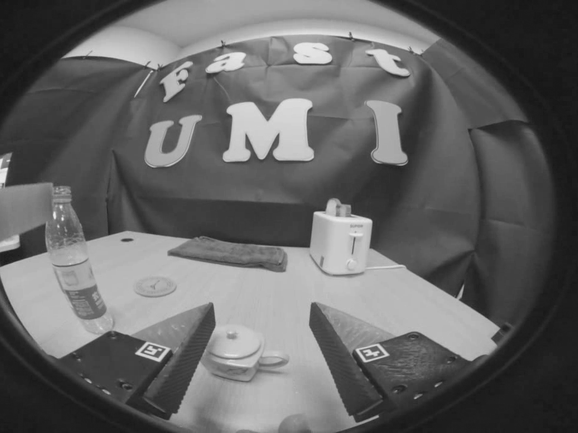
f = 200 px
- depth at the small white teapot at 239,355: 0.114 metres.
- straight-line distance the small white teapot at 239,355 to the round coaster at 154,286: 0.297 metres.
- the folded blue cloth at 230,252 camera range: 0.534 metres.
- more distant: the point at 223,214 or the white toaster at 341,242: The point at 223,214.
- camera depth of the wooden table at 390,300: 0.319 metres.
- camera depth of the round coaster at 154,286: 0.295 metres.
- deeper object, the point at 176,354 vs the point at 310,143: The point at 310,143.
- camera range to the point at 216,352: 0.112 metres.
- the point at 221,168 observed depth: 0.701 metres.
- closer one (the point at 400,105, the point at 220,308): The point at 220,308.
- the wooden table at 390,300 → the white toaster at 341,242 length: 0.201 metres.
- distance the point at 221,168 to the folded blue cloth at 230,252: 0.390 metres.
